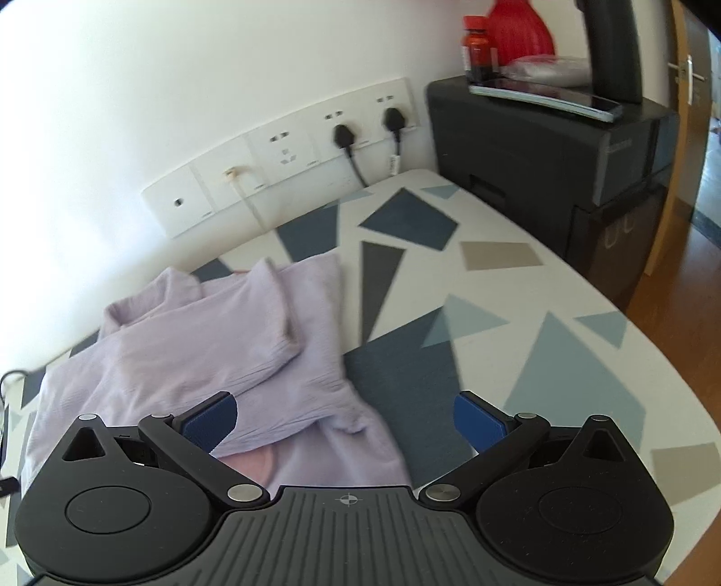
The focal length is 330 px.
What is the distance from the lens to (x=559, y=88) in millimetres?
270

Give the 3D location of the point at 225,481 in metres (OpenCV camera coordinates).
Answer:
(-0.024, 0.034, 0.060)

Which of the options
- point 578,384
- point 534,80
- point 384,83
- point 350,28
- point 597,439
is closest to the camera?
point 597,439

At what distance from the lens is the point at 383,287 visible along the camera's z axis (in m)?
0.356

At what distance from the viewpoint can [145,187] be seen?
0.403 m

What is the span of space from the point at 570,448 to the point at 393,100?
52.3cm

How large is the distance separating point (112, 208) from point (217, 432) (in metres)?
0.457

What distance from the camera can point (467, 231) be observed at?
1.248 ft

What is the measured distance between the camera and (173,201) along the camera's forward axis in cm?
43.0

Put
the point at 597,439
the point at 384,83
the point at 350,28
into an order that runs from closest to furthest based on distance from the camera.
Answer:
the point at 597,439 < the point at 350,28 < the point at 384,83

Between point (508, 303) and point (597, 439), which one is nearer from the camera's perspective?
point (597, 439)

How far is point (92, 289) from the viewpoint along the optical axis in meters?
0.453

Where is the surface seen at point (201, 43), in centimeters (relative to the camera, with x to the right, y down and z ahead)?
(-18.5, -35.2, 30.6)

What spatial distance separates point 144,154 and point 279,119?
0.647ft

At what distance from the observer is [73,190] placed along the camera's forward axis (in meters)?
0.353

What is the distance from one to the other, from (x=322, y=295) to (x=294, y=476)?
16.9 centimetres

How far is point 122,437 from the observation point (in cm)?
7.4

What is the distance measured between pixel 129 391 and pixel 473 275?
0.378 meters

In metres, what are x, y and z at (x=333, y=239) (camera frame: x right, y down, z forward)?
(-0.013, -0.098, 0.441)

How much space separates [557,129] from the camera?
246 millimetres

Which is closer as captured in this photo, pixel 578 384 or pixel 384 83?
pixel 578 384

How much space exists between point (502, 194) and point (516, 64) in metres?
0.185

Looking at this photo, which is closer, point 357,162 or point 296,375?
point 296,375
